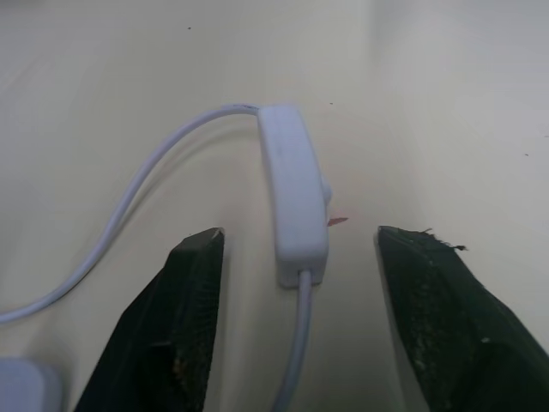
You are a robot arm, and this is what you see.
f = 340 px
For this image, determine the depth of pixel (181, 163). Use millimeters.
About 138 mm.

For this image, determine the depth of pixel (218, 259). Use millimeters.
About 103 mm.

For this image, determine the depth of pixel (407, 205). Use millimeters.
About 114 mm.

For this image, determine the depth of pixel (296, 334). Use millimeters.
About 94 mm.

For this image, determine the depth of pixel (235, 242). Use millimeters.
About 117 mm.

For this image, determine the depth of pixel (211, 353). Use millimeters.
About 90 mm.

